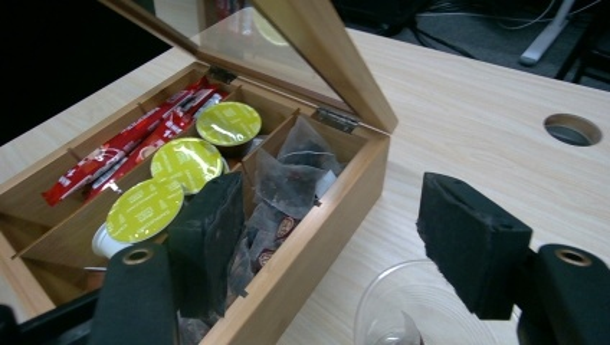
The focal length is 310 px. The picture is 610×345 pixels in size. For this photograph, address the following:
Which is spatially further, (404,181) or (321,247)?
(404,181)

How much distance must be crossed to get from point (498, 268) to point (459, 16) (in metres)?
2.09

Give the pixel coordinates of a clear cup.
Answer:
[403,302]

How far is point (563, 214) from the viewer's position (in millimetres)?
260

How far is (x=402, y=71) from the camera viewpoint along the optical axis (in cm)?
41.4

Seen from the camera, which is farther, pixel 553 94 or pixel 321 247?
pixel 553 94

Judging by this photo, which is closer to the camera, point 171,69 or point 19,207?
point 19,207

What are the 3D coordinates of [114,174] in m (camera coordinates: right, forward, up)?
(-0.150, 0.245, -0.002)

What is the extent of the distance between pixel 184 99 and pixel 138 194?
0.346ft

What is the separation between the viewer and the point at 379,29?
168.1cm

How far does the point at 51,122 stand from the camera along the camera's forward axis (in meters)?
0.41

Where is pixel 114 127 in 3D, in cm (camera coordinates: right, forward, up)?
(-17.2, 28.1, 4.1)

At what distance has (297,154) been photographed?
0.783 feet

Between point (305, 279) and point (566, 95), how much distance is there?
367 millimetres

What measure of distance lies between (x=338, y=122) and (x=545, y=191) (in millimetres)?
198

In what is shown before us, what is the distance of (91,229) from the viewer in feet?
0.75

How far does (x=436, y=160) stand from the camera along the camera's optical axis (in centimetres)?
31.1

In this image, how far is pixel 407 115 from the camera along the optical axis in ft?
1.17
